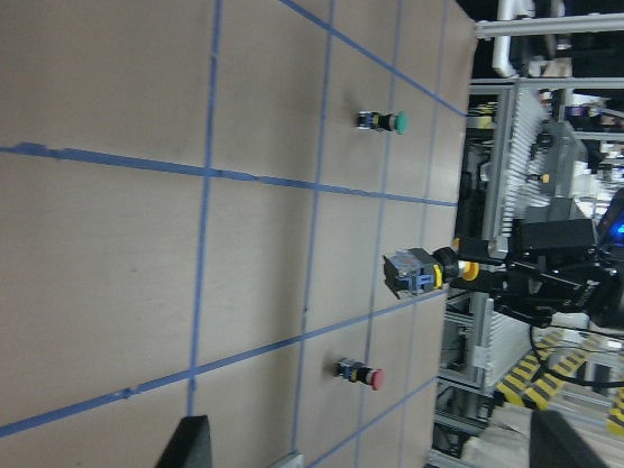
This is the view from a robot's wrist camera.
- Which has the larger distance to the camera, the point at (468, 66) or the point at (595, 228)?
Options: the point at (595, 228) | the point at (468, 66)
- the point at (468, 66)
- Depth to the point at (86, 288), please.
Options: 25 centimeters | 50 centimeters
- 50 centimeters
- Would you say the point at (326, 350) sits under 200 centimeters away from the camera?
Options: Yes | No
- Yes
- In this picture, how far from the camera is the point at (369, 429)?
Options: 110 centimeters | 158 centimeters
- 110 centimeters
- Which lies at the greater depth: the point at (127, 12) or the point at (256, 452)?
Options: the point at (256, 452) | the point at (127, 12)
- the point at (256, 452)
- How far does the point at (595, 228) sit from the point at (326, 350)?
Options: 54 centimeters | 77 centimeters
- 54 centimeters
